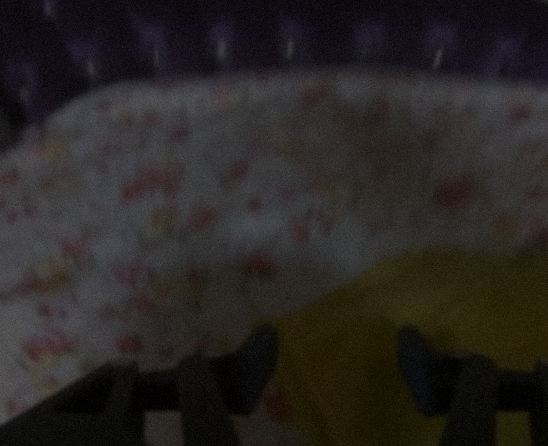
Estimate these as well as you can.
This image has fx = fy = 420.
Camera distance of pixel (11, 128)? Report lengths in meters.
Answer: About 0.416 m.
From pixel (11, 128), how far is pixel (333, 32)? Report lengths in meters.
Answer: About 0.402 m.
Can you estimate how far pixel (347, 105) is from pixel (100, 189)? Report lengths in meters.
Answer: About 0.250 m.
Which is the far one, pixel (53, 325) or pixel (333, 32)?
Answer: Pixel (333, 32).
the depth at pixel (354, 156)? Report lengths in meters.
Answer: About 0.321 m.
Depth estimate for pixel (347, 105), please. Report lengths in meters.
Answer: About 0.409 m.
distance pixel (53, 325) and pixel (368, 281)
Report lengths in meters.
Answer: About 0.159 m.
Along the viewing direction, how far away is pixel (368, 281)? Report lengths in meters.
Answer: About 0.195 m.
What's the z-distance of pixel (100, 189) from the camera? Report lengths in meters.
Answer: About 0.304 m.
